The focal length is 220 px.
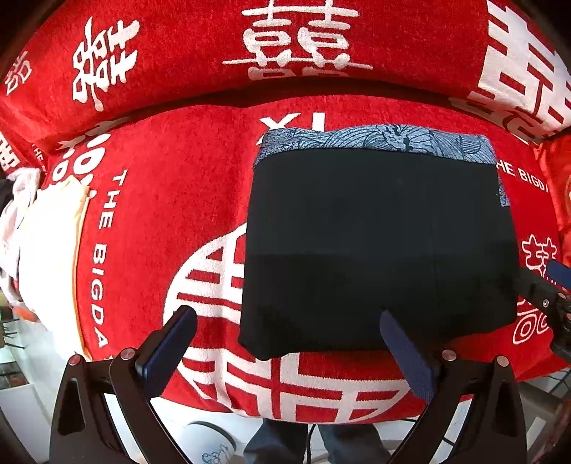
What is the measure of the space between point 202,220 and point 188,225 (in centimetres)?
1.9

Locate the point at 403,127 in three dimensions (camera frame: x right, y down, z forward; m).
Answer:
(0.113, -0.112, 0.167)

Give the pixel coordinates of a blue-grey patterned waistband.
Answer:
[378,141]

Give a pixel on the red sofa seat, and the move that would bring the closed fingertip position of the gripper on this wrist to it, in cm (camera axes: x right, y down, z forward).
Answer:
(153, 221), offset (-17.5, -6.5, 12.4)

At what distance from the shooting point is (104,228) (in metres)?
0.258

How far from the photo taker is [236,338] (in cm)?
24.2

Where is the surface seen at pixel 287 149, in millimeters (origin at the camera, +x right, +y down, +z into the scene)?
(2, -86, 186)

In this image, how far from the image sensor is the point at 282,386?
0.690 feet

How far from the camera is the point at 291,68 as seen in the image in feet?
0.733

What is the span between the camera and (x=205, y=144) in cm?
28.2

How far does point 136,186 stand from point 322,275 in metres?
0.296

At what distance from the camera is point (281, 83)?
0.264 meters

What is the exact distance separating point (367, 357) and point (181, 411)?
86.7cm

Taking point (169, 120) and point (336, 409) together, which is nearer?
point (336, 409)

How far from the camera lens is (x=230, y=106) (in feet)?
0.994

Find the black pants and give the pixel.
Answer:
[378,246]

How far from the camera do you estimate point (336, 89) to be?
264 millimetres

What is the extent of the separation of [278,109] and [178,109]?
0.176 meters

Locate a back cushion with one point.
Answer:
(200, 46)

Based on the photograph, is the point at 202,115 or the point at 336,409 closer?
the point at 336,409
